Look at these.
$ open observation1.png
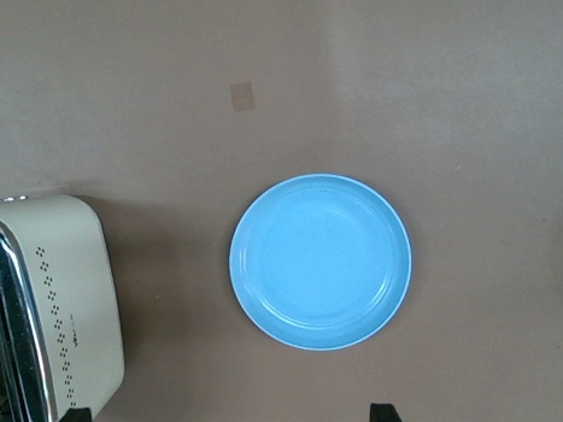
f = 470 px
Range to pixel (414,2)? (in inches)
19.9 inches
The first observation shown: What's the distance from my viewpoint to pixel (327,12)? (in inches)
20.0 inches
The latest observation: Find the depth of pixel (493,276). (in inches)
20.9 inches
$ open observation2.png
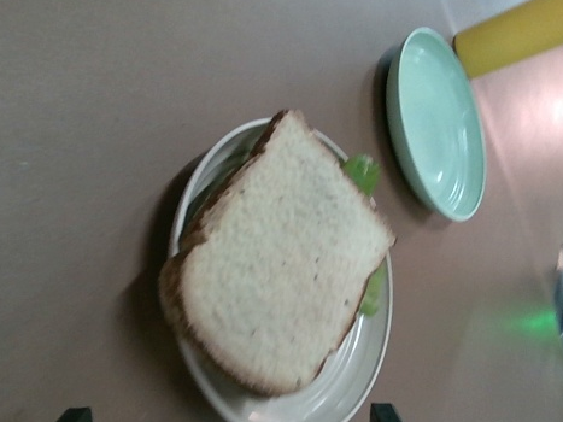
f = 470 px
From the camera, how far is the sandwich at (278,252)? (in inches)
9.7 inches
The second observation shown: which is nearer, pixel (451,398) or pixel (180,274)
Pixel (180,274)
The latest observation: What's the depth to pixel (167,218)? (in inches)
10.1 inches
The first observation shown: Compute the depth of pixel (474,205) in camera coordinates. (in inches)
20.6 inches
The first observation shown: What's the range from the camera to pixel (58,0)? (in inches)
20.2 inches
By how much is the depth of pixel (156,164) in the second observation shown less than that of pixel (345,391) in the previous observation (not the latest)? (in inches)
11.5 inches
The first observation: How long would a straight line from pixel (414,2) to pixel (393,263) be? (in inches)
10.9 inches
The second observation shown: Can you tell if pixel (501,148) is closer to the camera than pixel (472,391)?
No
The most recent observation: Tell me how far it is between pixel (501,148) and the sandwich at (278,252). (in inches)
23.5 inches
